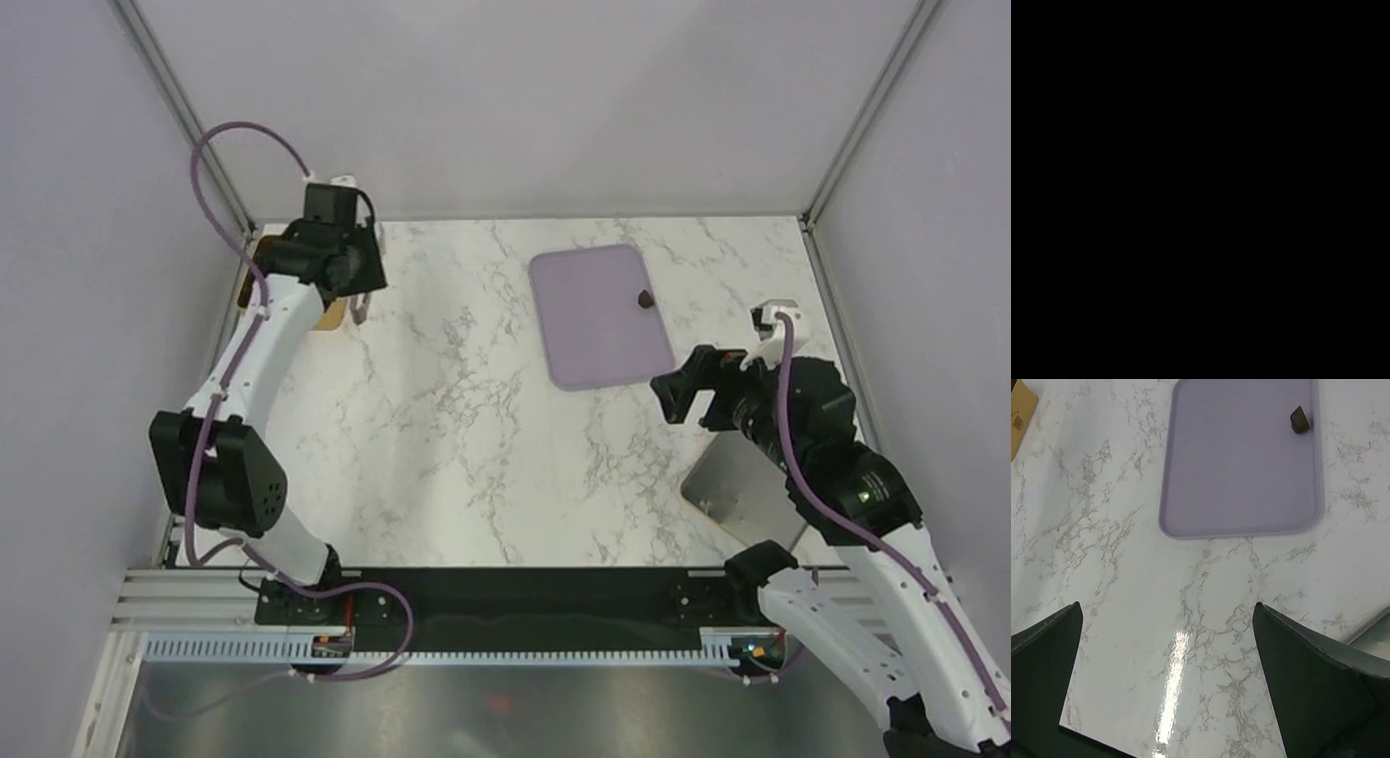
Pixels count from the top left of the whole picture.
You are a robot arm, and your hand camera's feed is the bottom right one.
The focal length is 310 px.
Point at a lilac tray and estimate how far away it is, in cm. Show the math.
Location: (1234, 474)
Edges: (1165, 459), (1320, 459)
Span in the image = 1320 − 1165 = 155 px
True span ≈ 23.0 cm
Distance = focal length × true span / span in the image = 310 × 23.0 / 155 = 46.0 cm
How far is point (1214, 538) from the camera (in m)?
0.43
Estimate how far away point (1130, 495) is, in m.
0.51
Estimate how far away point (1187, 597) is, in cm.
42.8
